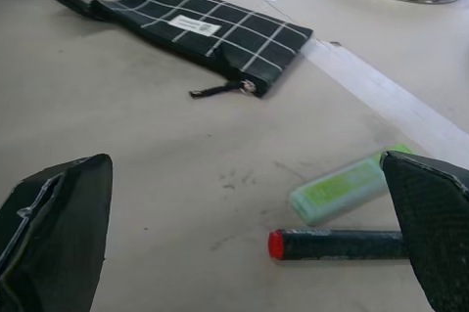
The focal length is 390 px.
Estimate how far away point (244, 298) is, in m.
0.204
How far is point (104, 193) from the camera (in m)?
0.094
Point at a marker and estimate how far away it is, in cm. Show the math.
Location: (297, 244)
Opposite edges: (338, 230), (338, 259)
Apparent size = 259 - 230 = 29 px
Actual size ≈ 1.6 cm
Distance = focal length * actual size / apparent size = 390 * 1.6 / 29 = 21.5 cm
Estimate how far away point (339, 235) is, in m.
0.224
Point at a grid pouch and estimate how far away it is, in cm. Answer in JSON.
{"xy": [244, 45], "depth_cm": 36.6}
